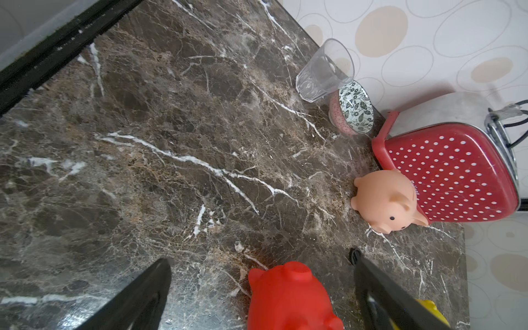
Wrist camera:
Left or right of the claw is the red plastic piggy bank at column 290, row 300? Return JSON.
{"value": "right"}
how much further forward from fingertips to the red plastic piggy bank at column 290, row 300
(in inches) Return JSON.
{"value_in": 2.1}
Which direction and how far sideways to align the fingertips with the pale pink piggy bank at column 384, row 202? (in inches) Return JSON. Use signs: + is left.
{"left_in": -9.1}
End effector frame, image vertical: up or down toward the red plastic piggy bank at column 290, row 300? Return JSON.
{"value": "down"}
